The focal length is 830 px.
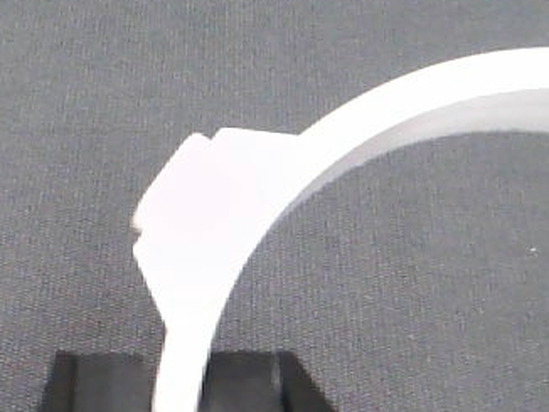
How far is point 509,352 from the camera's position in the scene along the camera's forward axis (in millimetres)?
320

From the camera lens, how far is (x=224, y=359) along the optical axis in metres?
0.109

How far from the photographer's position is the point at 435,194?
13.93 inches

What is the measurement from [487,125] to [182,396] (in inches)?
2.40

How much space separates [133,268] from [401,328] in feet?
0.336

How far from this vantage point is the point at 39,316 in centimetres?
29.7

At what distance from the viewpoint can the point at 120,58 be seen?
364 millimetres

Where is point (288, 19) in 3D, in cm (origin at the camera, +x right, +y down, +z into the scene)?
(0.7, -8.7, 38.8)

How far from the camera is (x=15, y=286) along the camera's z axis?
0.301m

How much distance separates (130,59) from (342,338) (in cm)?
15.3

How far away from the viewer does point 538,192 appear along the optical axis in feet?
1.179

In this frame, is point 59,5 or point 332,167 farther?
point 59,5

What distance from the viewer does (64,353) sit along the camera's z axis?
0.362 feet

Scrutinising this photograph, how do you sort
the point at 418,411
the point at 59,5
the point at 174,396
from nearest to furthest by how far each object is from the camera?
the point at 174,396 < the point at 418,411 < the point at 59,5

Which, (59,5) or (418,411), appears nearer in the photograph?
(418,411)

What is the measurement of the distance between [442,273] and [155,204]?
22.8 centimetres

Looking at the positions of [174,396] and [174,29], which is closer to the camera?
[174,396]

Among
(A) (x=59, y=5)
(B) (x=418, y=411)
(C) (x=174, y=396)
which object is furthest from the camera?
(A) (x=59, y=5)

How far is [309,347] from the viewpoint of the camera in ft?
1.019

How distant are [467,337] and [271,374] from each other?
22.8 centimetres

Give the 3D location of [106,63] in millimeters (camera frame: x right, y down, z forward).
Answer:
(-74, -63, 361)

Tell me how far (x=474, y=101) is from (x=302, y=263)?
213 mm

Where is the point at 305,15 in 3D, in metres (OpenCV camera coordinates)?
(0.014, -0.089, 0.390)
